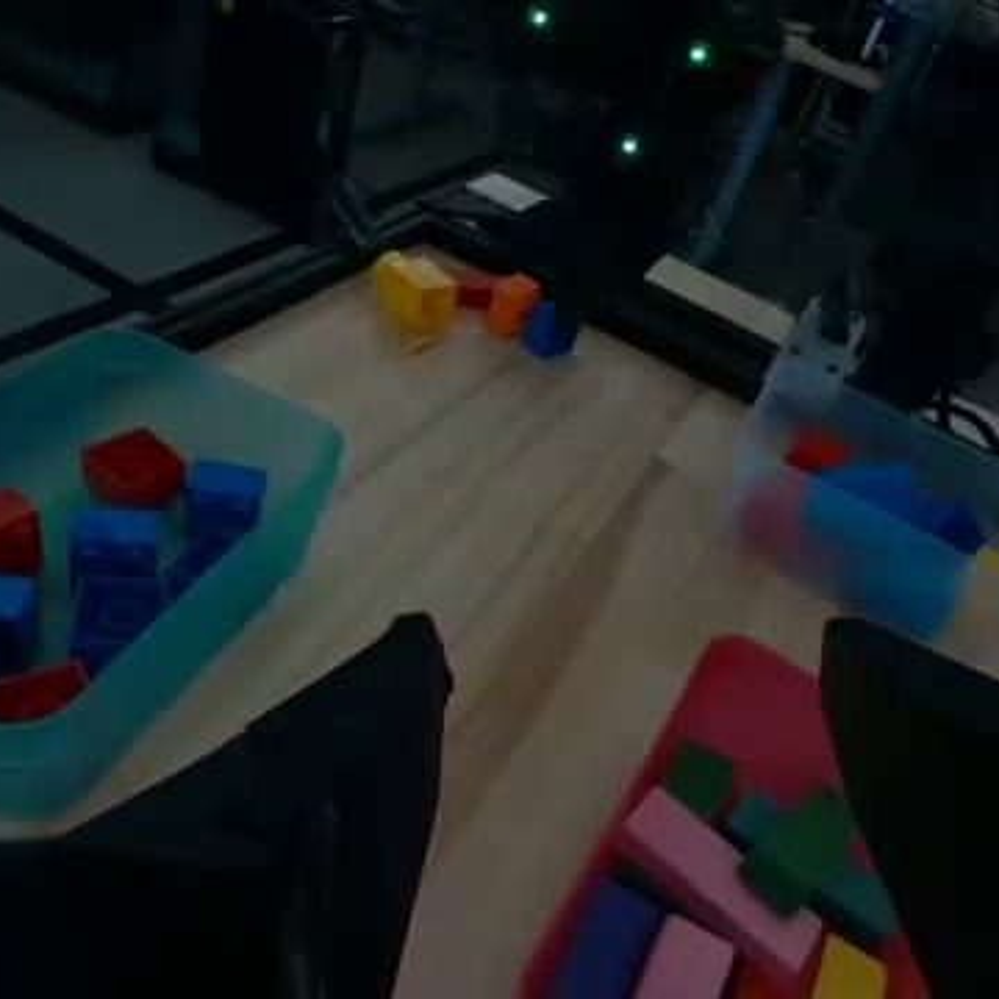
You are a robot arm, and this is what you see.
Operator: To push the small blue block at (120, 606) away from the gripper, which side of it should your hand go on, right or left, as seen from the camera?
(A) left
(B) right
Robot: (B) right
Operator: If the two vertical halves of the frame changed places, would the red block at (131, 470) be found to the left of the centre line?
(A) no
(B) yes
Robot: (A) no
